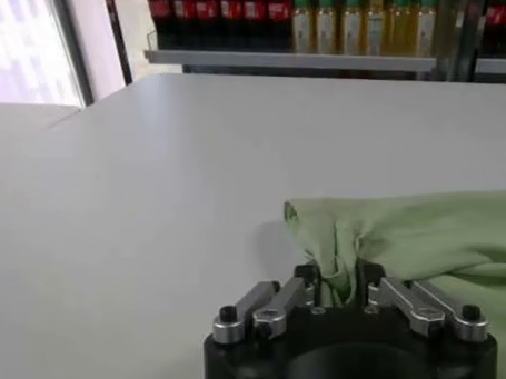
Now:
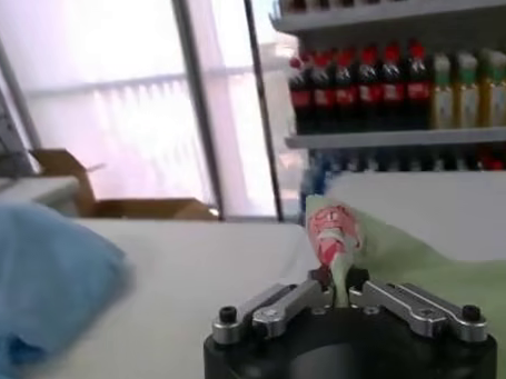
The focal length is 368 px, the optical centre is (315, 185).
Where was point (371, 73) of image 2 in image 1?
out of view
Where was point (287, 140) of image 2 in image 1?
[147, 54]
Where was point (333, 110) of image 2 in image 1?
[193, 24]
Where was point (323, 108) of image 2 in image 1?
[182, 21]
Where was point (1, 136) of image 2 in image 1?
out of view
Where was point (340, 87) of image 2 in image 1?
out of view
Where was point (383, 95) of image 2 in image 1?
[243, 12]
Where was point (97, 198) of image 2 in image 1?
out of view
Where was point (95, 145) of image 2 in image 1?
out of view
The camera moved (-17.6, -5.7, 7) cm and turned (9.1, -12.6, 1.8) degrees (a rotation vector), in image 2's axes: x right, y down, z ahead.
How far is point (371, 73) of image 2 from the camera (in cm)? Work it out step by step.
In image 1: out of view, so can't triangulate
Depth by eye ~ 107.4 cm
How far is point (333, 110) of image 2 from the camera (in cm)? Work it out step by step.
In image 1: (193, 24)
Lens distortion: small
Without the rotation = (193, 24) rotated by (-9.1, 12.6, -1.8) degrees = (278, 98)
Disparity in x = 278 - 333 = -55 px
Pixels from centre = 278 - 315 = -37 px
Depth = (focal length * move right - pixels from centre * move ahead) / disparity = (368 * (-17.6) - (-37) * 7) / (-55) = (-6476.8 - (-259)) / (-55) = -6217.8 / (-55) = 113.1 cm
